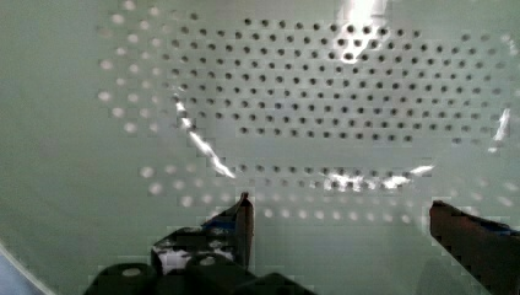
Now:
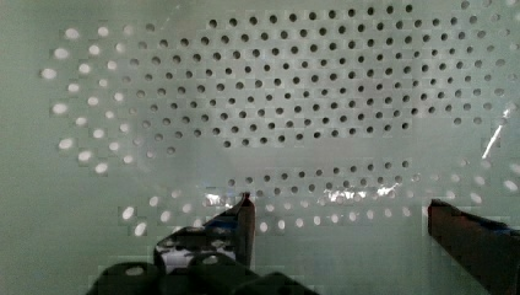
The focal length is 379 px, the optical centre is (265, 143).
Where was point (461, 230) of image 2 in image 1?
on the gripper
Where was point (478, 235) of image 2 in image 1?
on the gripper
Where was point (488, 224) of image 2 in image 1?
on the gripper
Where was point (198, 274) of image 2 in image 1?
on the gripper
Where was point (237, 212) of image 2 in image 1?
on the gripper
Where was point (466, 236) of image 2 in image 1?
on the gripper
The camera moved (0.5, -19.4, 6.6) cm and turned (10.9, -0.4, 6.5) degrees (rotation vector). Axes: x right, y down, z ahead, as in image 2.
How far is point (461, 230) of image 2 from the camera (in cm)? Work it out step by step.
In image 1: it moves with the camera, so can't triangulate
Depth by eye ≈ 14.5 cm
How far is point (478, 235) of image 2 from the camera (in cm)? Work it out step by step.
In image 1: it moves with the camera, so can't triangulate
Depth by eye ≈ 13.4 cm
